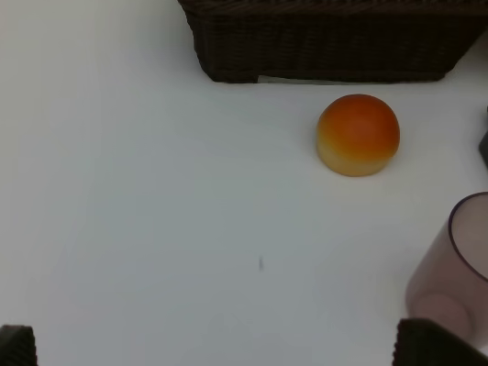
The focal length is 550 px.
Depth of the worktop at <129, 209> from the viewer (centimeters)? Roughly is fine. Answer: 44 cm
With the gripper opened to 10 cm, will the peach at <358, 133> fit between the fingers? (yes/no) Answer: yes
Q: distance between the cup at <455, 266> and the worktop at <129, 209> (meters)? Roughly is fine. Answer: 0.24 m
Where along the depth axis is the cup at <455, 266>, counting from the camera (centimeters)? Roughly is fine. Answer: 31 cm
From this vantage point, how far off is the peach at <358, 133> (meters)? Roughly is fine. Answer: 0.44 m
